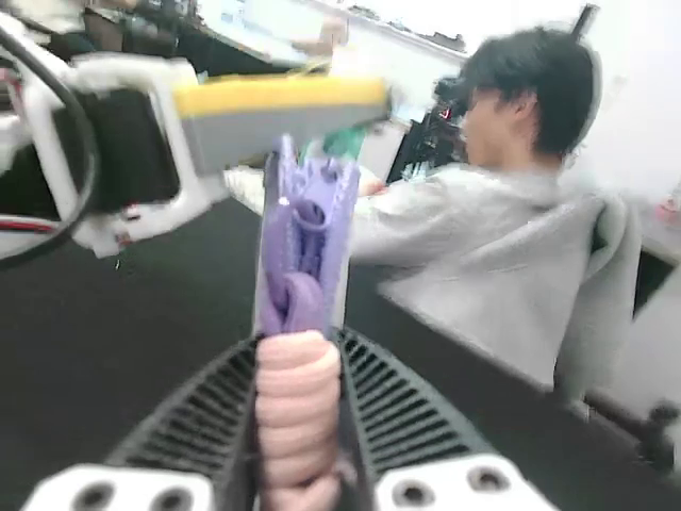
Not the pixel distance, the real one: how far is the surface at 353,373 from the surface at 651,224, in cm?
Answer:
roughly 168.6 centimetres
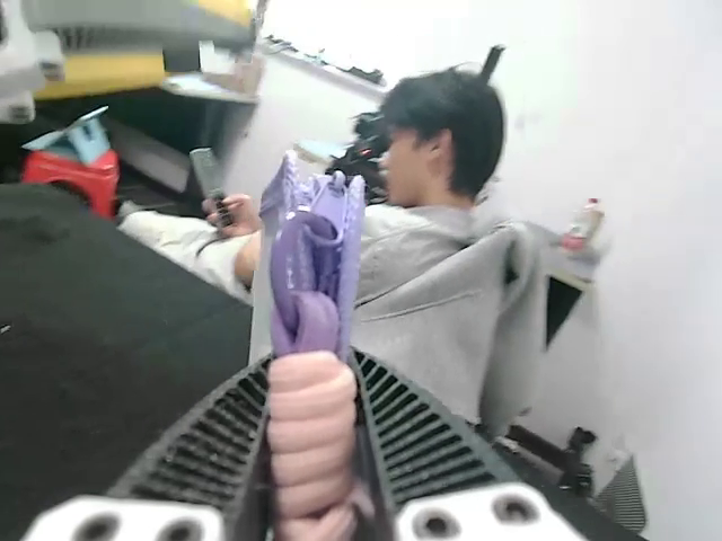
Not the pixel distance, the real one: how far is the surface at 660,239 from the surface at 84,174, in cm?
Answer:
roughly 192.4 centimetres
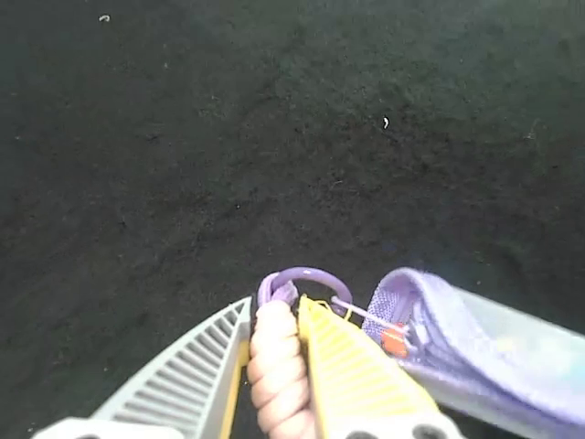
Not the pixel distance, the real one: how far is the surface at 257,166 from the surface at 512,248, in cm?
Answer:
roughly 14.0 centimetres
